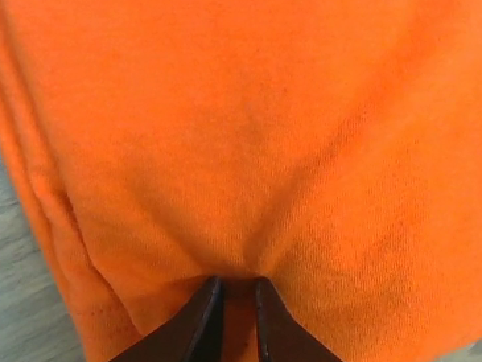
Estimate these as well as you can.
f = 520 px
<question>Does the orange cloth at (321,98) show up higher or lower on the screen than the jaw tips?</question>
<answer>Higher.</answer>
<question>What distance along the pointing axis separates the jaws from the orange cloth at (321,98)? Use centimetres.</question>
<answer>3.2 centimetres.</answer>
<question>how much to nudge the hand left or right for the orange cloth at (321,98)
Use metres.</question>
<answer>0.023 metres right.</answer>
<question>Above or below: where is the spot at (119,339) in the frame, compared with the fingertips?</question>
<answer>Below.</answer>
